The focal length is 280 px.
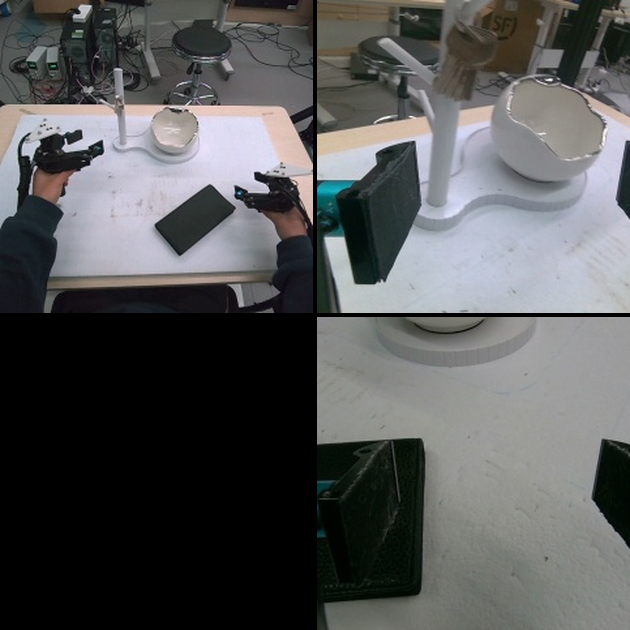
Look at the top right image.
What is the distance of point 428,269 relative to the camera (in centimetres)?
23.9

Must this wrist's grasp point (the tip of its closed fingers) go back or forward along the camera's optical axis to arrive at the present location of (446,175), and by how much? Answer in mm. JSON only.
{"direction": "forward", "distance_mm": 152}

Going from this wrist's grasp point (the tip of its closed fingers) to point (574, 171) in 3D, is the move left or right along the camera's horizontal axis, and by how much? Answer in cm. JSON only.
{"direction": "right", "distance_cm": 9.3}

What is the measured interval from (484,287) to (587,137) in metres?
0.215

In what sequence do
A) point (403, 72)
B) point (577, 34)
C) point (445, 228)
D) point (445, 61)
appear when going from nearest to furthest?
point (445, 61), point (445, 228), point (403, 72), point (577, 34)

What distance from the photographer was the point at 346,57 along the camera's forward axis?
224.5 centimetres

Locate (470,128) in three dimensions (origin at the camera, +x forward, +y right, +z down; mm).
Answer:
(427, -4, -42)

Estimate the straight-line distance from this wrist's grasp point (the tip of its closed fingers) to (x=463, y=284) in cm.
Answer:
15.7

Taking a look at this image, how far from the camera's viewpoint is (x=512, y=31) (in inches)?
96.97

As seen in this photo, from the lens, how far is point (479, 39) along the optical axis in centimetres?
18.2

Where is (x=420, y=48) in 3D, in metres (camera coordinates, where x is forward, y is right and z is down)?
(1.113, -0.202, -0.417)

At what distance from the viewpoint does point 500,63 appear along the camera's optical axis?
8.581ft

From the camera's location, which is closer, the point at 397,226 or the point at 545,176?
the point at 397,226

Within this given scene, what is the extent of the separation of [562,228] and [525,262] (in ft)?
0.222

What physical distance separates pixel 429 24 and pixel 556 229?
2.798 m

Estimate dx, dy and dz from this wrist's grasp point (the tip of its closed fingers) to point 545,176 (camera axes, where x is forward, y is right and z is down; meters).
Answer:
(0.198, 0.063, 0.015)

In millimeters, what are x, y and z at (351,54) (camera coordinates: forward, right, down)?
(2221, -923, -780)

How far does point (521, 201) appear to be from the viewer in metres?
0.311

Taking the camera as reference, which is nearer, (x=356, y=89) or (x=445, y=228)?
(x=445, y=228)

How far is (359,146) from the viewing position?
1.205 ft

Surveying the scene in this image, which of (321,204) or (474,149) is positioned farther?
(474,149)

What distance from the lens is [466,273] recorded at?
0.791 feet

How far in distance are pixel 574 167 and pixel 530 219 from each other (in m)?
0.074

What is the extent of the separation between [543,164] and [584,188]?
10.6 centimetres

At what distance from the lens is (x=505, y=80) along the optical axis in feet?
8.282

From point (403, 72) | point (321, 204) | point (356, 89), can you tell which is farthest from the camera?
point (356, 89)

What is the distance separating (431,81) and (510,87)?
0.440 ft
